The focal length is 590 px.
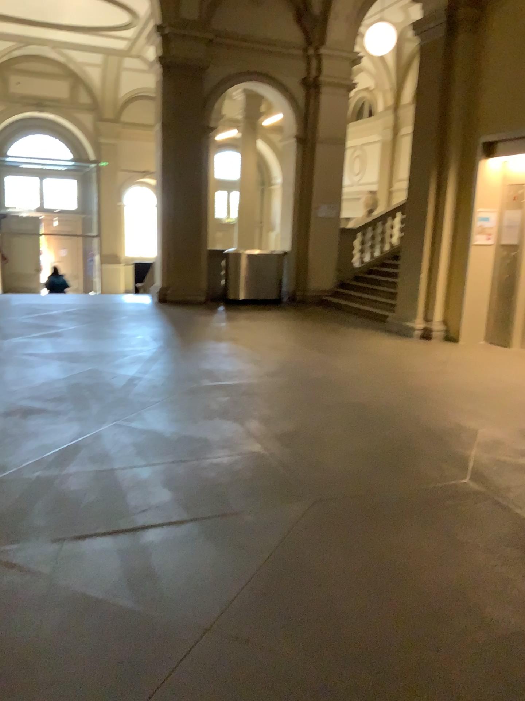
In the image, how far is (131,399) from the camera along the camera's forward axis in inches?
188

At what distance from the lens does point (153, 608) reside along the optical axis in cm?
222

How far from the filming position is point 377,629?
2146mm

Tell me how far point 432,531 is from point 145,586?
4.63ft

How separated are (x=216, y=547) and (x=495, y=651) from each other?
1198 mm

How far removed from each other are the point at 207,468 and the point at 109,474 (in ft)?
1.88

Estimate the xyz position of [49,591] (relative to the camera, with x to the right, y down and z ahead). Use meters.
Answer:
(-0.84, 0.95, 2.29)

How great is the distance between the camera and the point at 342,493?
326 centimetres

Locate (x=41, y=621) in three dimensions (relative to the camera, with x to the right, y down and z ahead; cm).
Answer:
(-81, 99, 212)

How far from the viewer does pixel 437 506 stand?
10.3 feet

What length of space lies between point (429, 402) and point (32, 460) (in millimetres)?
3157

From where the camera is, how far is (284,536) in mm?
2764

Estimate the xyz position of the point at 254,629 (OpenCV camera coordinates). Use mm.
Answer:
(-34, 1014, 2111)

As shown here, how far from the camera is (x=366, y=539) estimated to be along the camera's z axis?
109 inches

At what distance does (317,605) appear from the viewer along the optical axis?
227 centimetres

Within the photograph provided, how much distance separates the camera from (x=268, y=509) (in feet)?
9.94
